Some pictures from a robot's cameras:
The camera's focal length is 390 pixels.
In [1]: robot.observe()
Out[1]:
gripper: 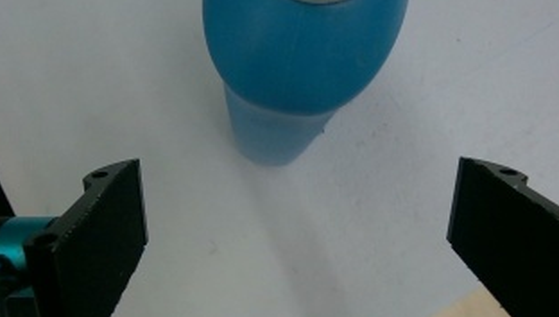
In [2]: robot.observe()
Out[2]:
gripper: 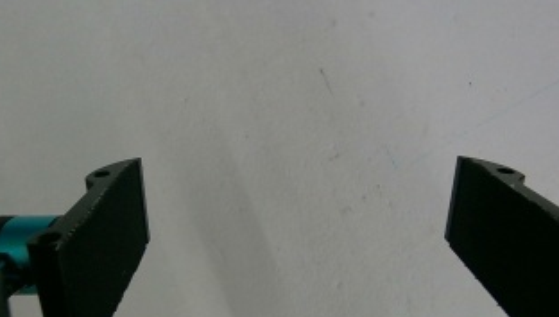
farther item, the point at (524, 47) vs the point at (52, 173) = the point at (524, 47)
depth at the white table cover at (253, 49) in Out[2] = 7.7 inches
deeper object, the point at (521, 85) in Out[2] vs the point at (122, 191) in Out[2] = the point at (521, 85) in Out[2]
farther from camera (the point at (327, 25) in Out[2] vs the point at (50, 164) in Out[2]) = the point at (327, 25) in Out[2]
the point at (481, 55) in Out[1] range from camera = 10.5 inches
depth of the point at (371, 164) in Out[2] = 8.0 inches
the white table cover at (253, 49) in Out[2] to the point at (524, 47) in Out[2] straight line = 6.0 inches
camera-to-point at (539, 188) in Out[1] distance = 10.2 inches
